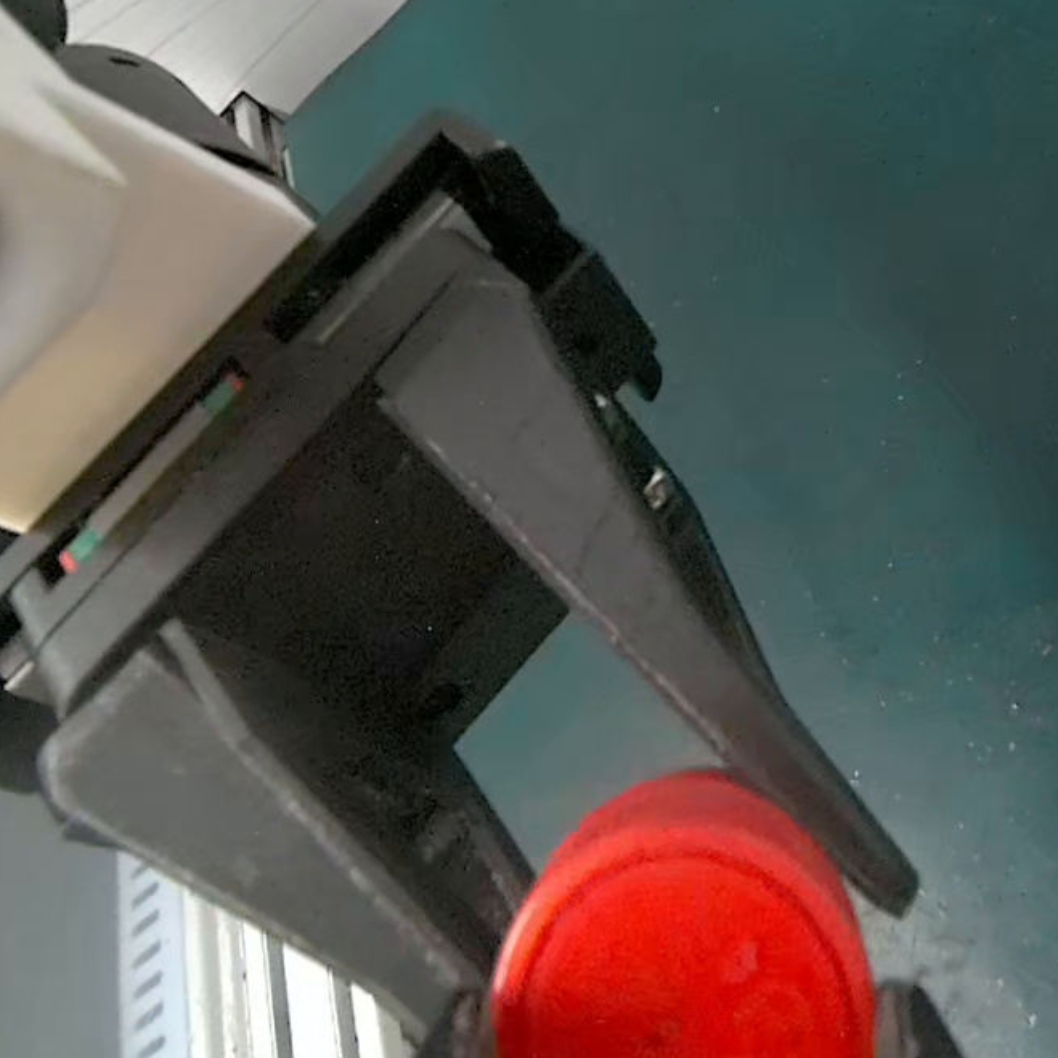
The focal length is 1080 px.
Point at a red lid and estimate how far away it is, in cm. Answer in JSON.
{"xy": [684, 1015], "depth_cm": 8.6}
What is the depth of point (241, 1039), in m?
0.378
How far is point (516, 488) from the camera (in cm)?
13.0
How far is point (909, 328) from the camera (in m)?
0.345
